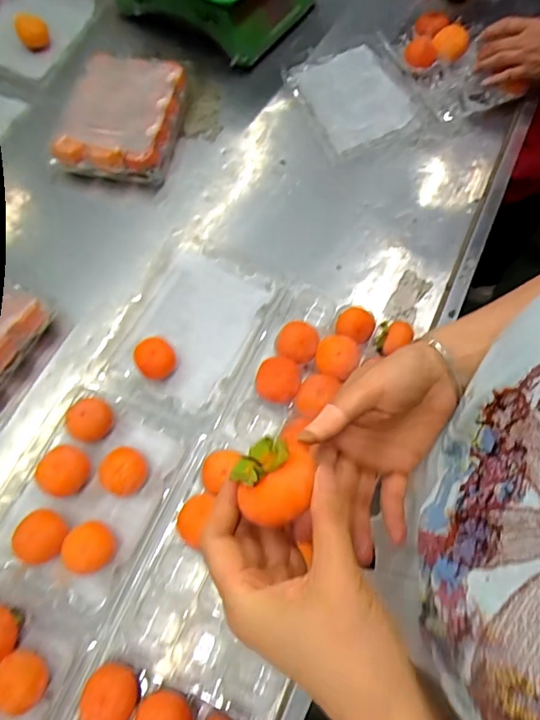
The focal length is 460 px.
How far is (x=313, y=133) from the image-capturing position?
2.349 ft

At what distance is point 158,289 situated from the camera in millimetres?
609

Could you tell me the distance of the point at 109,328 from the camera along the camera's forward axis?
0.587m

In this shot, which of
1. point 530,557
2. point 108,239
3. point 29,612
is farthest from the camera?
point 108,239

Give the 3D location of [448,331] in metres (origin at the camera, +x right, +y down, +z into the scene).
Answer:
(0.137, -0.022, 0.349)

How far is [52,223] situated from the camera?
664 millimetres

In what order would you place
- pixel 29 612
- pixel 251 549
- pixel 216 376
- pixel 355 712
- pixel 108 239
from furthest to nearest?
pixel 108 239 → pixel 216 376 → pixel 29 612 → pixel 251 549 → pixel 355 712

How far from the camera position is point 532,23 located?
648 mm

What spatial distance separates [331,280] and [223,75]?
440 millimetres

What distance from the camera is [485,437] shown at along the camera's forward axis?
236 millimetres

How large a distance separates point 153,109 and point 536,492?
2.356 feet

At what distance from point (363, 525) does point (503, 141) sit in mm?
646

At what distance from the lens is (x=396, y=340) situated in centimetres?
54.3

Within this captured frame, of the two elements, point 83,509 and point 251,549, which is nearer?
point 251,549

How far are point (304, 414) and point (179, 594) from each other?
0.739ft

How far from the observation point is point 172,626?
0.472 metres

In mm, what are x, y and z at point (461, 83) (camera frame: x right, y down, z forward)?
(310, -447, 738)

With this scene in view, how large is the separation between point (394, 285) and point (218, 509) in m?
0.440

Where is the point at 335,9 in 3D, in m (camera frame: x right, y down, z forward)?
(0.128, -0.687, 0.895)

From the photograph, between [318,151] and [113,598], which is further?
[318,151]

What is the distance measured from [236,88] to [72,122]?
10.90 inches

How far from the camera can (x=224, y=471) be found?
1.591 ft

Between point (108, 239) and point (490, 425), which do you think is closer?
point (490, 425)
